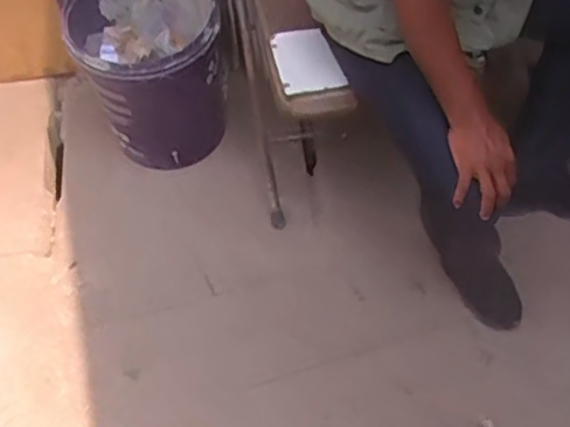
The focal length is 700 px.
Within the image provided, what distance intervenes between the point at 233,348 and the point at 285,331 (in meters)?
0.111

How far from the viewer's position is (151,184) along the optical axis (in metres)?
1.573

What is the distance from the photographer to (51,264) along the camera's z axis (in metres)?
1.496

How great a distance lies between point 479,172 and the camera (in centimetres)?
99.1

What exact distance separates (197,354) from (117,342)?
0.540 ft

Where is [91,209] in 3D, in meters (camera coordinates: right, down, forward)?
(-0.418, -0.008, 1.547)

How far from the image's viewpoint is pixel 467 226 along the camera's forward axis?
1.224 meters

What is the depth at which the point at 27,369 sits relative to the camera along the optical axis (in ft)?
4.595

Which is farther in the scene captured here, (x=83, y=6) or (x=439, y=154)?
(x=83, y=6)

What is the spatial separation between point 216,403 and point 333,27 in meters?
0.747

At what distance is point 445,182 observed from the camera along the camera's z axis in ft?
3.798

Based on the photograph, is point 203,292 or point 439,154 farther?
point 203,292

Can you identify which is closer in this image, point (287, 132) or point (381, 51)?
point (381, 51)

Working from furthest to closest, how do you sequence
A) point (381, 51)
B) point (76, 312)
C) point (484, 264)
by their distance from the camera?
point (76, 312), point (484, 264), point (381, 51)

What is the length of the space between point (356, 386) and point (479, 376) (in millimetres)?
240

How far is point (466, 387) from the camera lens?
1.328m

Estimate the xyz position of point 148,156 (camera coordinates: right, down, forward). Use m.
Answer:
(-0.298, -0.124, 1.564)

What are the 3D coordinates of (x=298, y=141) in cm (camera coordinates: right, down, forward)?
(3.0, -15.5, 151.6)

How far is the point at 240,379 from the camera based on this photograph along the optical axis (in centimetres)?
139.3

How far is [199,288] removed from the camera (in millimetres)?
1467

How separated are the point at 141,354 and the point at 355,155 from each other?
0.639 meters

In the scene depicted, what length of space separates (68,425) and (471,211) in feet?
2.813

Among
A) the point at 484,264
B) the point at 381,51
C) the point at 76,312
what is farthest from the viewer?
the point at 76,312
